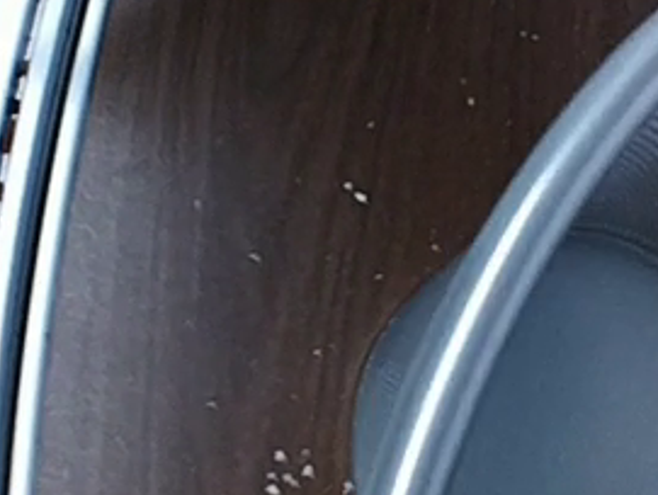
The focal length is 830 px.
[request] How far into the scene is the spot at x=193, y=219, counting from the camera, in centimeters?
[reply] around 34.9 cm
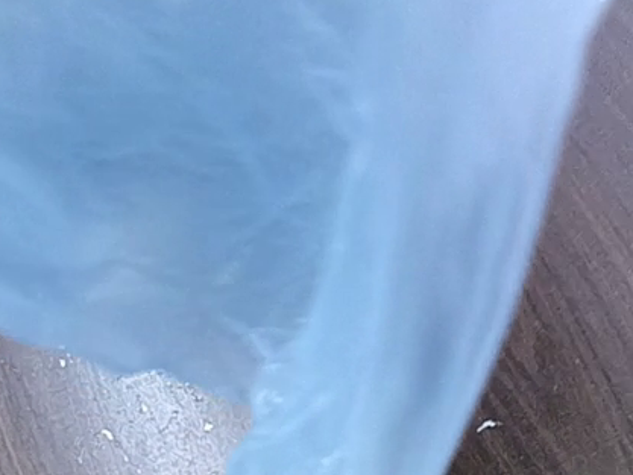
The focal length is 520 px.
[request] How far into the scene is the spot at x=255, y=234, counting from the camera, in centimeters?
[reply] around 20.0 cm
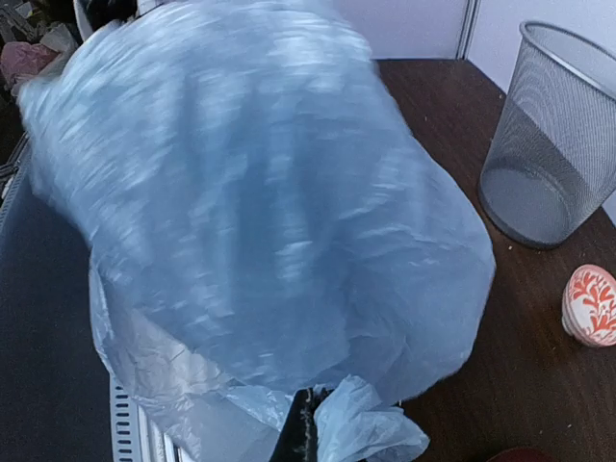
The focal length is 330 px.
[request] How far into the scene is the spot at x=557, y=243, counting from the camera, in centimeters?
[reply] around 39.6 cm
